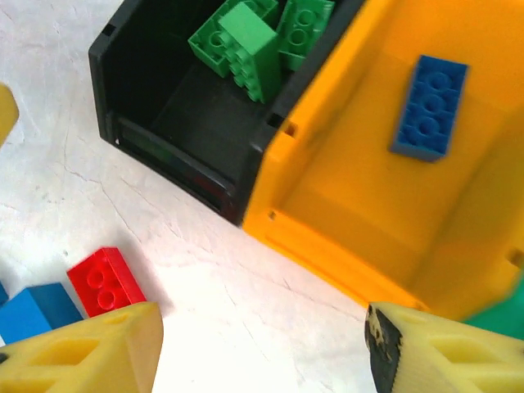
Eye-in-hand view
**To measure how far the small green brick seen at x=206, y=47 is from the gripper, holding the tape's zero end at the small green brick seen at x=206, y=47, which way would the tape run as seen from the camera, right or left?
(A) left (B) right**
(B)

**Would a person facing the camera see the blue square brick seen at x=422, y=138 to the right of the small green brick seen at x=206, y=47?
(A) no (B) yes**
(A)

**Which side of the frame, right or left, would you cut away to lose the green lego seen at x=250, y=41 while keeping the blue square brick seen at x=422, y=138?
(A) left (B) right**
(A)

